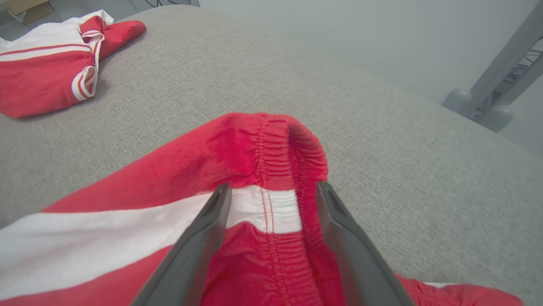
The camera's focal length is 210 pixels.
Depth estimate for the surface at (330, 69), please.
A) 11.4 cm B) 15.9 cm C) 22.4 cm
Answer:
C)
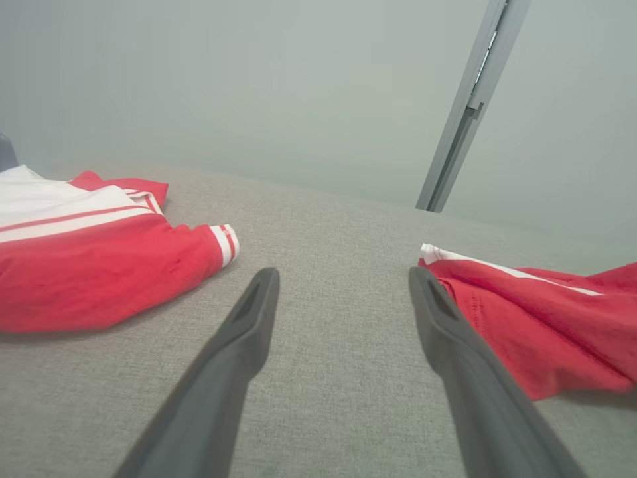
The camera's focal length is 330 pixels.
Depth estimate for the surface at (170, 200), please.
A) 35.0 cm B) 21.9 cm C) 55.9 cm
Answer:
A)
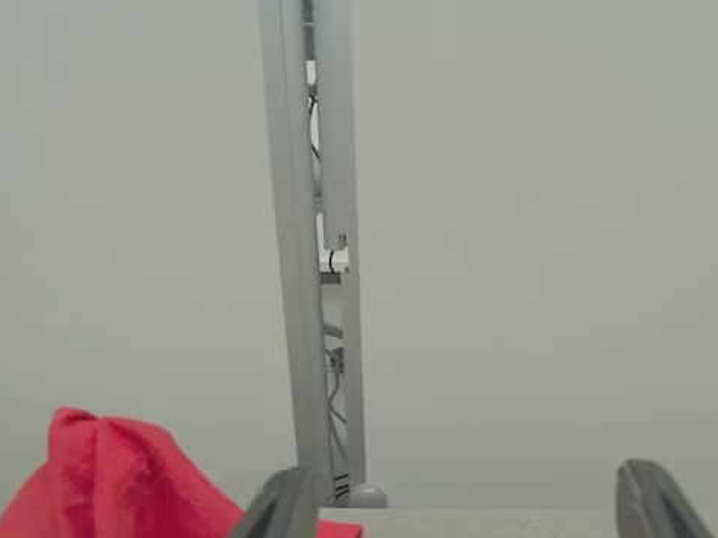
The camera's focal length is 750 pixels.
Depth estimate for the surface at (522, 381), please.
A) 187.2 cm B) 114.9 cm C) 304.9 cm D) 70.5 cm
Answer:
D)
